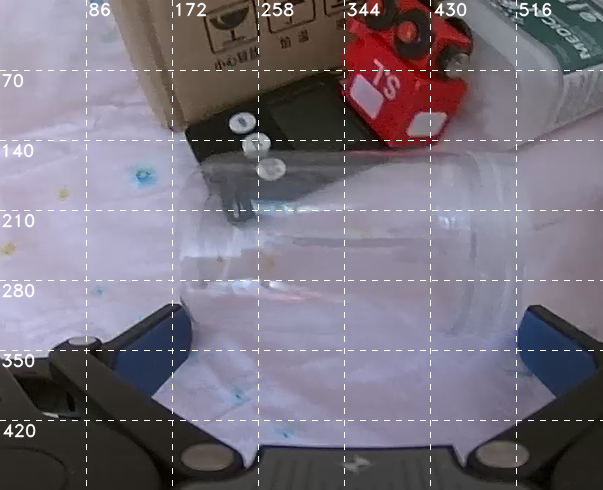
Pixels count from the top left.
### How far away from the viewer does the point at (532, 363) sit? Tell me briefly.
Roughly 12.2 cm from the viewpoint.

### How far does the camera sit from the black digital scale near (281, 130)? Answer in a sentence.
It's about 18.7 cm away.

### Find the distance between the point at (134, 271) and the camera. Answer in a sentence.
It's about 16.9 cm away.

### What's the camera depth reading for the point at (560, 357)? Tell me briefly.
10.5 cm from the camera.

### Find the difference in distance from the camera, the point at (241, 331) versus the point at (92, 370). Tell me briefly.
Roughly 6.9 cm farther from the camera.

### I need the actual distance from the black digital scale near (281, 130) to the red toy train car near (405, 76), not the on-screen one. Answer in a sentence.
They're about 5.2 cm apart.

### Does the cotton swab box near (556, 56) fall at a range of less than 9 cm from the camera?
no

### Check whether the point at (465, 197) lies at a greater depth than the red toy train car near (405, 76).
no

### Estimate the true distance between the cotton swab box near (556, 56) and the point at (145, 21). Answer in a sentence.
My estimate is 14.6 cm.

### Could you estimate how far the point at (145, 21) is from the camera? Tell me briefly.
Looks like 15.4 cm.

